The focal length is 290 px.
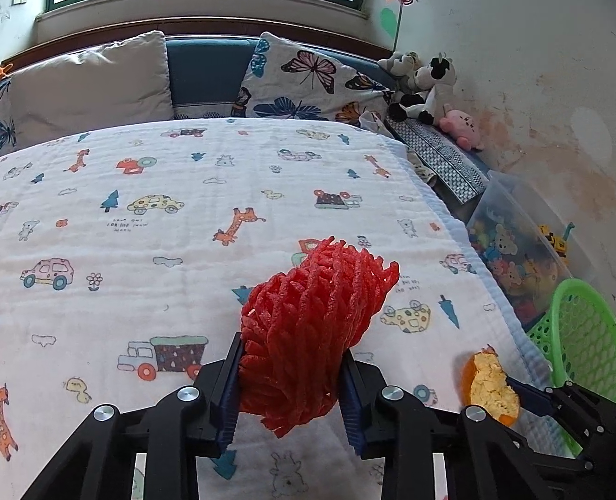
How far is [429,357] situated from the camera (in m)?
0.19

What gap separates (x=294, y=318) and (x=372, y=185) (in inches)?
10.38

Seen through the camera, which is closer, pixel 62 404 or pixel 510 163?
pixel 62 404

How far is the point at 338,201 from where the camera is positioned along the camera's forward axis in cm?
28.4

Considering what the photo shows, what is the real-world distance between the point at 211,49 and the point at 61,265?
989 mm

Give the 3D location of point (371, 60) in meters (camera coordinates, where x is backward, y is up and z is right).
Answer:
(-1.091, 0.877, 0.308)

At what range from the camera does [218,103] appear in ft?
3.02

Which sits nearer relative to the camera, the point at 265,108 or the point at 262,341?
the point at 262,341

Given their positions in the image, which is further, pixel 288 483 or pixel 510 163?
pixel 510 163

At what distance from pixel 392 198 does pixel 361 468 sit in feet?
0.90

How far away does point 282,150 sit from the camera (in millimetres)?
333

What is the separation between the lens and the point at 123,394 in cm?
11.9

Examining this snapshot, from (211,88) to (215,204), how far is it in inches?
34.98

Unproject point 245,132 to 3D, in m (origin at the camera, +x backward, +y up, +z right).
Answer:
(-0.347, 0.155, -0.079)

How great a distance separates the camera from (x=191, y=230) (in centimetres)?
21.1

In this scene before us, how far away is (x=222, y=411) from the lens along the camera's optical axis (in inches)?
2.77

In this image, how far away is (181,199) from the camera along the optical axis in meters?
0.23
